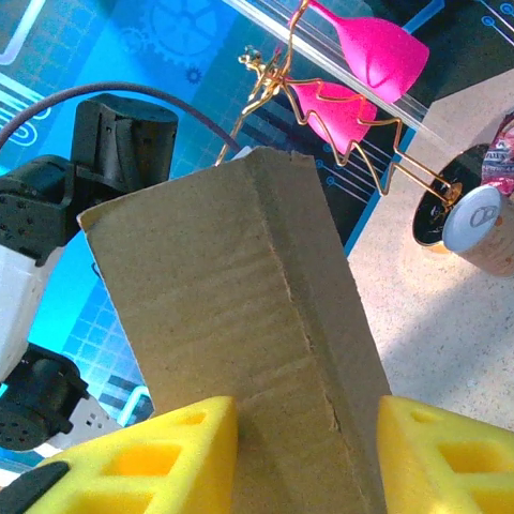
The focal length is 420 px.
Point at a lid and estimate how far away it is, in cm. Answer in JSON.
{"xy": [471, 220], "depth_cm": 41.5}
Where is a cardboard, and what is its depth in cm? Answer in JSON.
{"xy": [226, 272], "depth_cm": 9.1}
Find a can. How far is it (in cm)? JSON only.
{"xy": [493, 232], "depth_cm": 38.5}
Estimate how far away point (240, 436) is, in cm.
9.3
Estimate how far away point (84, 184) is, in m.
0.330
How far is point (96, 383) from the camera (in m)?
0.799
